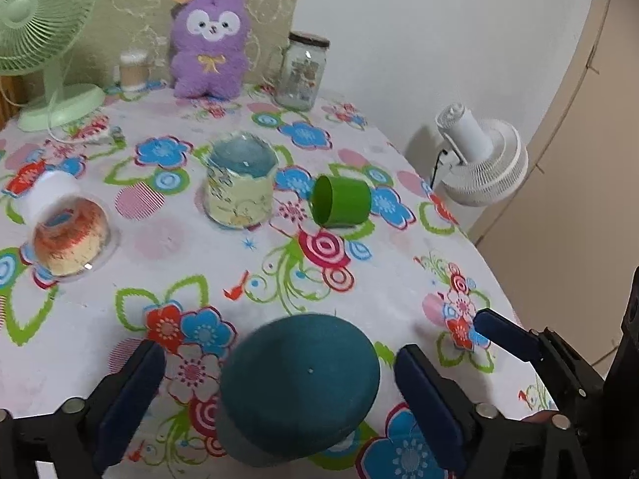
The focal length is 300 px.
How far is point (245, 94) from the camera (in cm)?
52.3
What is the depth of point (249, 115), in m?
0.459
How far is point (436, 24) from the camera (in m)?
0.515
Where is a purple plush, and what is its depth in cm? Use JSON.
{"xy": [209, 30], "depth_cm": 39.8}
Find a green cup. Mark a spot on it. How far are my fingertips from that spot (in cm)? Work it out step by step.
Where the fingertips would meet: at (276, 337), depth ≈ 13.1 cm
Green cup: at (339, 200), depth ≈ 28.1 cm
Ahead = object depth - fingertip depth = 28.1 - 13.1 = 15.0 cm
Right of the fingertips ≈ 5.9 cm
Down from the fingertips ≈ -8.9 cm
Distance = √(ahead² + right² + down²) = √(15.0² + 5.9² + (-8.9)²) = 18.4 cm
